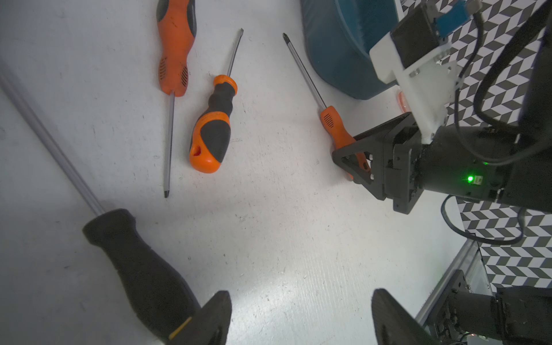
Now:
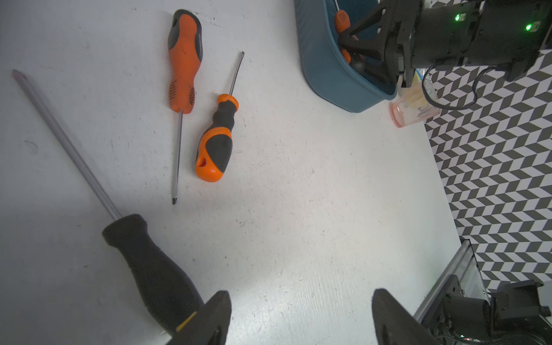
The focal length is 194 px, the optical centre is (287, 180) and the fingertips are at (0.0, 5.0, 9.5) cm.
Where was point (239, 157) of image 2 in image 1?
[238, 145]
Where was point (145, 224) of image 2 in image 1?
[132, 220]
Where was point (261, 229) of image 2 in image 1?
[262, 225]
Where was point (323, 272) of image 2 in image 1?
[328, 269]
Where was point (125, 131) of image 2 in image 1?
[109, 115]
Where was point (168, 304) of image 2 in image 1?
[159, 308]
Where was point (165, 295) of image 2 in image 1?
[156, 299]
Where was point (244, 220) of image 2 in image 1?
[244, 214]
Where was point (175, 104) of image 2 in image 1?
[166, 85]
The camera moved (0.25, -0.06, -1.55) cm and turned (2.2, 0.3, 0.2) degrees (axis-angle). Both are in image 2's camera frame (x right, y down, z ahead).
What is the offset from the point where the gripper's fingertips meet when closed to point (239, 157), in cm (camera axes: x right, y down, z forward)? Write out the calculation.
Same point in image 1: (238, 145)
Lens distortion: small
With the camera's turn undone = (238, 145) rotated by (-2.2, -0.3, -0.2) degrees = (237, 153)
Shift in y = 153 - 157 = -4 px, too small to triangulate
Depth by eye ≈ 19.2 cm
Right of the camera = (x - centre x) * depth / focal length = (239 - 287) * 19.2 / 194 = -4.8 cm
Down from the camera = (y - centre y) * depth / focal length = (157 - 180) * 19.2 / 194 = -2.3 cm
From the fingertips = (right, down, depth) - fingertips = (-4.8, -2.3, 19.2) - (0.0, 5.0, 9.5) = (-4.8, -7.3, 9.7) cm
Would the fingertips close on that exact spot? no
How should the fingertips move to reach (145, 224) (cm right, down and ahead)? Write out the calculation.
Same point in image 1: (132, 220)
Lens distortion: small
With the camera's turn undone = (132, 220) rotated by (-2.2, -0.3, -0.2) degrees = (129, 229)
Shift in x = 129 - 145 = -16 px
Pixels from centre = 129 - 287 = -158 px
Depth = (focal length * move right - pixels from centre * move ahead) / shift = (194 * 0.25 - (-158) * (-1.55)) / (-16) = (48.5 - 244.9) / (-16) = -196.4 / (-16) = 12.3 cm
Right of the camera ≈ -9.2 cm
Down from the camera ≈ 2.6 cm
From the fingertips = (right, down, depth) - fingertips = (-9.2, 2.6, 12.3) - (0.0, 5.0, 9.5) = (-9.2, -2.4, 2.8) cm
Would the fingertips close on that exact spot? no
